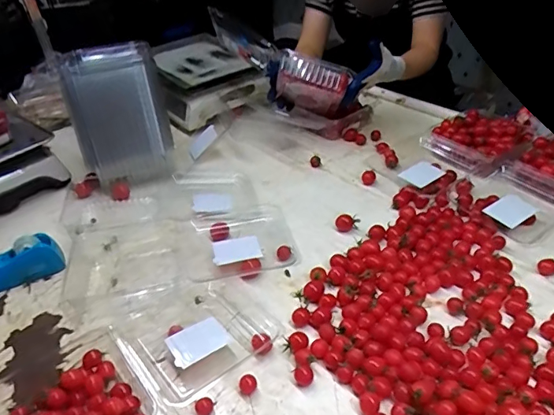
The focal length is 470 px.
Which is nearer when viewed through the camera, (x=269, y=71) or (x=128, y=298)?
(x=128, y=298)

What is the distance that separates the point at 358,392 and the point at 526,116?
1.058 metres

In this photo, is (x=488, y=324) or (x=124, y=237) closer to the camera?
(x=488, y=324)

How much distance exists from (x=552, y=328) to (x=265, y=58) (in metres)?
0.714

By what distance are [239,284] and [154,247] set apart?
0.583 ft

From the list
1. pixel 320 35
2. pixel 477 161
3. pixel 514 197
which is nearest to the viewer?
pixel 514 197

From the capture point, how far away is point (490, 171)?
89.1 centimetres

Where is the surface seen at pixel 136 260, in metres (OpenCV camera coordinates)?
(-0.236, 0.089, 0.801)

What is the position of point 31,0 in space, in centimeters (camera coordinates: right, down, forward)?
(-44.8, -37.9, 87.1)

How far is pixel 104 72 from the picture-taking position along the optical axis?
0.837 m

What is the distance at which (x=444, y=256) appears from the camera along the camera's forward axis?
0.727m

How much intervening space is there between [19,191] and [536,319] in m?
0.897

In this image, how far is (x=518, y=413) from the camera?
50.6cm

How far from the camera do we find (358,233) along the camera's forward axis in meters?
0.805

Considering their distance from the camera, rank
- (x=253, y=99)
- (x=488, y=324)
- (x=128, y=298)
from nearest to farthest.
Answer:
(x=488, y=324), (x=128, y=298), (x=253, y=99)

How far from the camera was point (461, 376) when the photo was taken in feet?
1.872

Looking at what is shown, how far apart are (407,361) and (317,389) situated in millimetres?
116

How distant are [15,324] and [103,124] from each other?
0.381 m

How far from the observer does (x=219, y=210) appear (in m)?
0.843

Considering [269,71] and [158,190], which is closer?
[158,190]

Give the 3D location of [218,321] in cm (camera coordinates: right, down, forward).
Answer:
(-8.3, 16.2, 67.2)

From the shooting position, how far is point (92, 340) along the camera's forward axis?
665 millimetres

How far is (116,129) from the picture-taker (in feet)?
2.913
